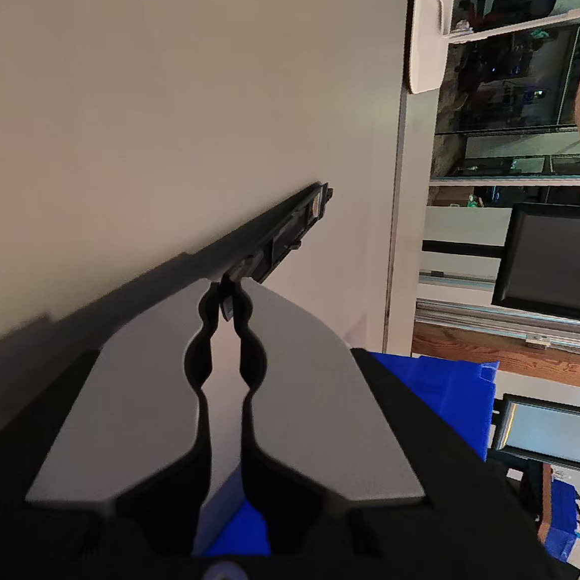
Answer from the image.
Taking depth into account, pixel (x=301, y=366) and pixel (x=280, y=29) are 150 mm apart.
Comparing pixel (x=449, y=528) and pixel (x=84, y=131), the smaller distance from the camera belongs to pixel (x=449, y=528).
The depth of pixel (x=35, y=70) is 84 mm.
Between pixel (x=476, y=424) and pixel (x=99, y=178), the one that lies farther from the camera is pixel (x=476, y=424).
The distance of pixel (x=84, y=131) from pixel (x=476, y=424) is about 251 mm.
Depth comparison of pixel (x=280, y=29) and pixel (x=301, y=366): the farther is pixel (x=280, y=29).
